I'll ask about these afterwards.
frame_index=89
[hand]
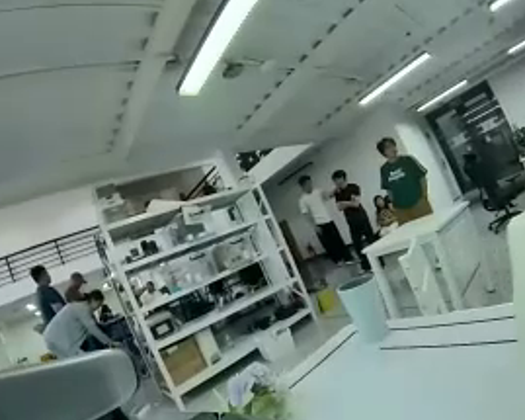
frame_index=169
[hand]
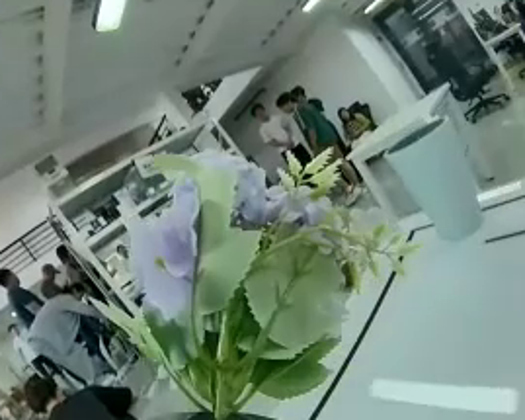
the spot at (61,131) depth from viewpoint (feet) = 9
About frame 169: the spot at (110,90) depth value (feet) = 11
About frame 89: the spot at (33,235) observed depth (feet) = 22
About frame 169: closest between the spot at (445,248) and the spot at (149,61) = spot at (445,248)
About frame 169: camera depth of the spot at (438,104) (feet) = 5
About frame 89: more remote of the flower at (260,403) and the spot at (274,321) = spot at (274,321)
